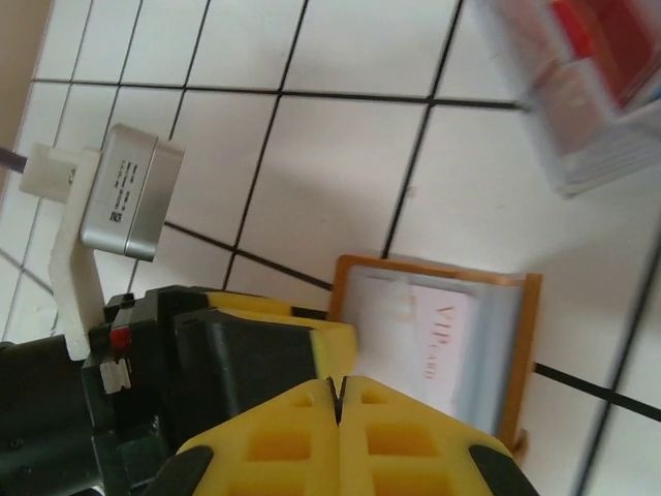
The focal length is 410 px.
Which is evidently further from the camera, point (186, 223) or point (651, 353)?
point (186, 223)

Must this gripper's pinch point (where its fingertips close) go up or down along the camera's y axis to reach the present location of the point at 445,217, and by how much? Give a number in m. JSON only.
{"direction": "up", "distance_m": 0.050}

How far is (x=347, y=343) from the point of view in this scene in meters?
0.172

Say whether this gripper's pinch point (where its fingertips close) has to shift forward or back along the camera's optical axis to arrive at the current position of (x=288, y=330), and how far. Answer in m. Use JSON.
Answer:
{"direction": "forward", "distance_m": 0.051}

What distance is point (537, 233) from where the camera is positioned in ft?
0.526

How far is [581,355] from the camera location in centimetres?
14.7

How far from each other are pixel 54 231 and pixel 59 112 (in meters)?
0.132

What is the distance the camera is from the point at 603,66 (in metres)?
0.117

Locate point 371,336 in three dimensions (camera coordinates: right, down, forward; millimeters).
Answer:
(19, 39, 188)

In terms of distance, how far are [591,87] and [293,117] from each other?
15.9cm

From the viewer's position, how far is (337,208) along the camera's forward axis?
0.215 meters

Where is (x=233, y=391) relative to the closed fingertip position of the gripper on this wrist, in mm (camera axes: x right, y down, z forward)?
(-35, 12, 44)

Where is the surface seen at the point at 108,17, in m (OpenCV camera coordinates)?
(-0.213, -0.227, 0.389)

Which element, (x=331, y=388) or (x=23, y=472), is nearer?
(x=331, y=388)

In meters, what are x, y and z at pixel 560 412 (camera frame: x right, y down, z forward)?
(0.085, 0.059, 0.149)

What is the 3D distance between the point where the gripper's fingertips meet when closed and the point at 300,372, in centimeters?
5.5

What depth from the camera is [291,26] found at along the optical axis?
0.250m

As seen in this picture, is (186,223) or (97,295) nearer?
(97,295)

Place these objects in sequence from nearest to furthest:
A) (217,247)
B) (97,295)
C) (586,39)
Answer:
(586,39) < (97,295) < (217,247)

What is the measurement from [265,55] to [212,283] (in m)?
0.150

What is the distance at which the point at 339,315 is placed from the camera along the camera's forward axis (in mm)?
199

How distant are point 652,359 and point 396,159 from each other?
0.128 m

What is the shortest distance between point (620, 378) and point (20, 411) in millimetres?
198

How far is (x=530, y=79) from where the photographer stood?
0.540 ft

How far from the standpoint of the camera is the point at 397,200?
19.6cm

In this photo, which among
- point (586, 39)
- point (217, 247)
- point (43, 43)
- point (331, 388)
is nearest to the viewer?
point (331, 388)
